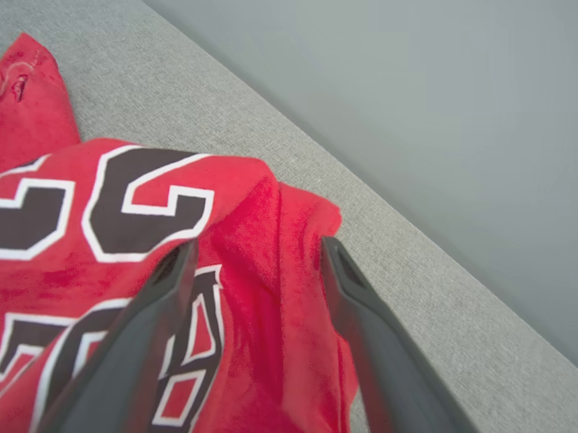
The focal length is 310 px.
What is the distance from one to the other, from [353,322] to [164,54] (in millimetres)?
220

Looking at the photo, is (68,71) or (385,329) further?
(68,71)

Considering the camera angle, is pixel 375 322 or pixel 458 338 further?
pixel 458 338

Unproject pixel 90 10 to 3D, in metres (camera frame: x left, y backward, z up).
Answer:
(0.141, -0.199, 0.149)

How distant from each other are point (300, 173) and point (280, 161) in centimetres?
1.6

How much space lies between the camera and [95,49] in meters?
0.183

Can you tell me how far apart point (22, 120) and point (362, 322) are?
185mm

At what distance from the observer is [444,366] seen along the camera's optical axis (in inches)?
7.30

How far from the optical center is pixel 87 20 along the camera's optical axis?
193 mm

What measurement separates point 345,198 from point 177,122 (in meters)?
0.123

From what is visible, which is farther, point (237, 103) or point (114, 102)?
point (237, 103)

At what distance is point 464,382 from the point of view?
0.186 m

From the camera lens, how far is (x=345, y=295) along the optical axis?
82 millimetres

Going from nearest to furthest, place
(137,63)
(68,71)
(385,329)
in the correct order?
(385,329) < (68,71) < (137,63)

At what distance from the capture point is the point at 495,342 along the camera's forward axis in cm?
21.5

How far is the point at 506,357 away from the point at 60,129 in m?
0.302

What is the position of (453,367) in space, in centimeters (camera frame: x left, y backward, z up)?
(-9.4, -18.8, -8.7)

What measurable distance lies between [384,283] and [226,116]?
14.8cm

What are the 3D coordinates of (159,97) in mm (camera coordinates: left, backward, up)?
(83, -188, 77)

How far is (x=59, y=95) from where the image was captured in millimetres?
155

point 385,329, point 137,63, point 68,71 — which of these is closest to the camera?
point 385,329

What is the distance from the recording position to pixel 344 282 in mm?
86

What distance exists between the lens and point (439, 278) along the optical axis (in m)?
0.223
